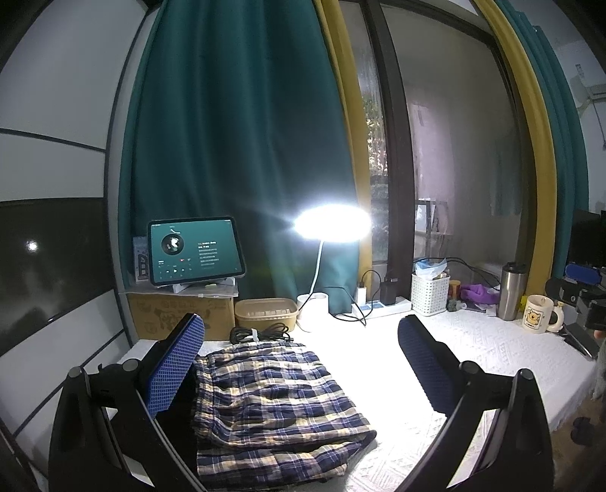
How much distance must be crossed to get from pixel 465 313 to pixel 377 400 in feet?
1.49

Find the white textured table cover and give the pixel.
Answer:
[493, 347]

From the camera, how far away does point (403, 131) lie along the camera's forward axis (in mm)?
637

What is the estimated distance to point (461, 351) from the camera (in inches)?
15.77

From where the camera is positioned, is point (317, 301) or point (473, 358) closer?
point (473, 358)

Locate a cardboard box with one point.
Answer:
(181, 314)

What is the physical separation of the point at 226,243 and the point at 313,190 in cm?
26.2

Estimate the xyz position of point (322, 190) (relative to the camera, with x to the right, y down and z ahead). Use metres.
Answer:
(0.054, -0.150, 0.576)

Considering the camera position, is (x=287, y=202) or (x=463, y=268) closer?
(x=287, y=202)

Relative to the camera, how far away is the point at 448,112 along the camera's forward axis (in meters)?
0.65

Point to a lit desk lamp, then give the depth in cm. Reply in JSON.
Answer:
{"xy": [330, 224], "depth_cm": 57.1}

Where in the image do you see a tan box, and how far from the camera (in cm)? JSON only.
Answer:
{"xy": [265, 312], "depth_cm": 56.4}

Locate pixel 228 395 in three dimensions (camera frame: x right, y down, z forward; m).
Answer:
(-0.108, 0.217, 0.286)

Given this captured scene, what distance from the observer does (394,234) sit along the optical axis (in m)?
0.73

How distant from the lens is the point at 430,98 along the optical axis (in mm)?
636

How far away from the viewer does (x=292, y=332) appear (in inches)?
22.63

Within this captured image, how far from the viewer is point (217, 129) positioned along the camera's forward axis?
57.0cm

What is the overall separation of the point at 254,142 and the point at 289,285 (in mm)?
406

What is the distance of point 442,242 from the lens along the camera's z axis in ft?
2.41

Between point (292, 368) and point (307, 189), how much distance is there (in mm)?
427

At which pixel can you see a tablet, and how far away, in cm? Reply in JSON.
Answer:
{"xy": [194, 251], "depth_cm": 53.1}
